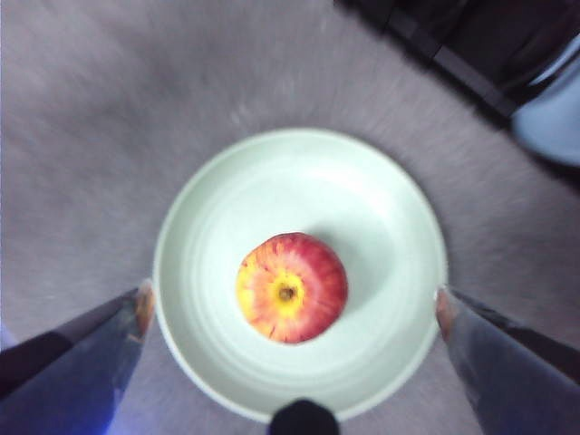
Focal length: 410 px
In camera coordinates, the apple located at 293,286 has a depth of 23.4 cm.
The surface at 247,271 has a depth from the camera of 23.4 cm.
Weighing the surface at 487,140 against the surface at 459,313 for camera distance, the nearer is the surface at 459,313.
